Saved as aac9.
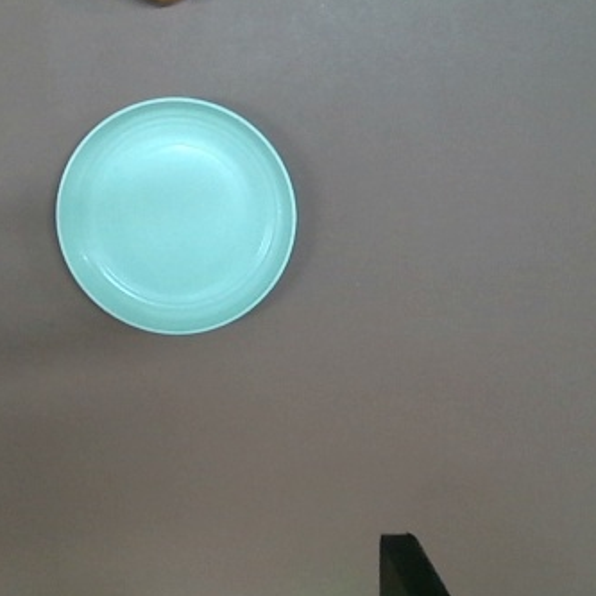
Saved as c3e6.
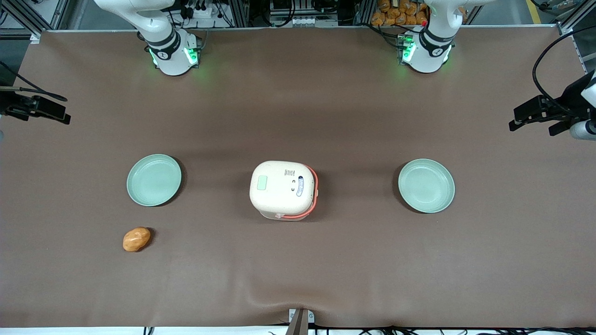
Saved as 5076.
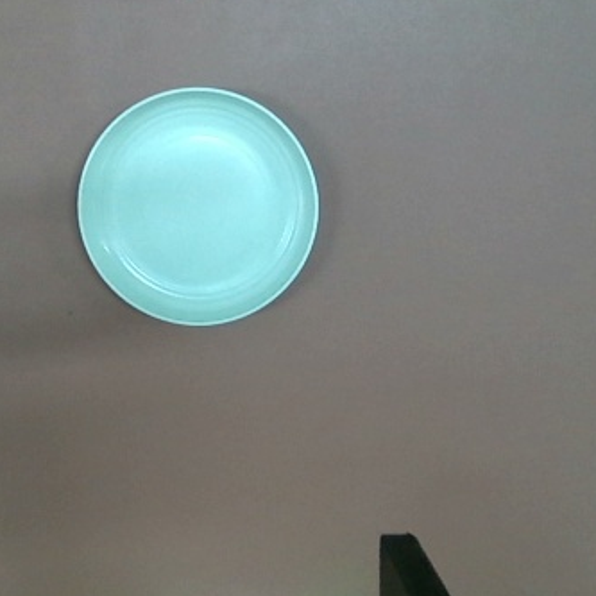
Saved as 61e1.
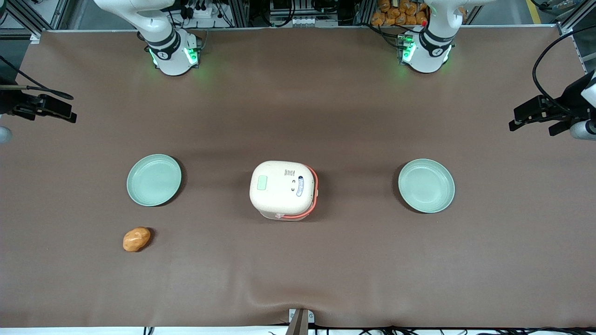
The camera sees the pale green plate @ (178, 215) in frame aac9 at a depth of 58.3 cm.
